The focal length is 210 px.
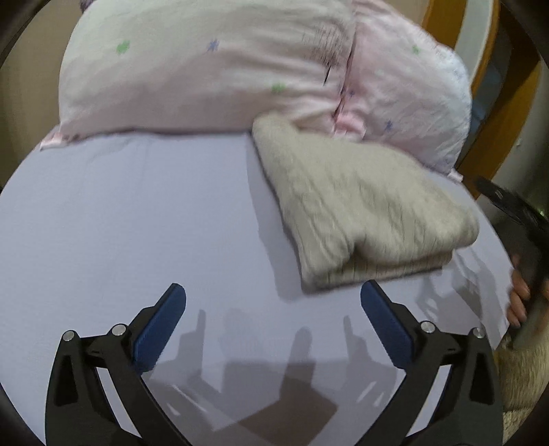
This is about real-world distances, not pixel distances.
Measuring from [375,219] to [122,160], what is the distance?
291mm

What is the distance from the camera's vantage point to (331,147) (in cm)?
21.0

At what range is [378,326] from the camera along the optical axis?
9.0 cm

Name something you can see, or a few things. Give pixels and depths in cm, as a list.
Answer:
- folded beige knitted garment (356, 210): 15.3 cm
- lilac bed sheet (138, 222): 17.5 cm

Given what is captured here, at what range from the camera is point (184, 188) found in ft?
0.691

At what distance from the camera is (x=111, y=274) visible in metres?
0.140

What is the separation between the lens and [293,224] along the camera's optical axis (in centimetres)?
16.0

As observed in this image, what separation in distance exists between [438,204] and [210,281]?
25.4 cm

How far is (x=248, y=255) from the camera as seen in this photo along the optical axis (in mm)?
186

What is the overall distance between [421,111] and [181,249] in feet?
1.650

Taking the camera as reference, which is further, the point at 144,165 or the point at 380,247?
the point at 144,165

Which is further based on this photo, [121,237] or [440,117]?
[440,117]

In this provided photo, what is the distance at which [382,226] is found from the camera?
160mm

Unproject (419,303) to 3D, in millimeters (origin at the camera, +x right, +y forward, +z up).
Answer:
(171, 196, -93)

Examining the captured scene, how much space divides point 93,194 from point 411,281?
0.388 m

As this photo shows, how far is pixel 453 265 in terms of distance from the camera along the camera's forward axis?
0.253 m

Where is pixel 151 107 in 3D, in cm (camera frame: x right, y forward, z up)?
(-16.9, 22.1, 16.0)

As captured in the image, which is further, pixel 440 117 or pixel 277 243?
pixel 440 117
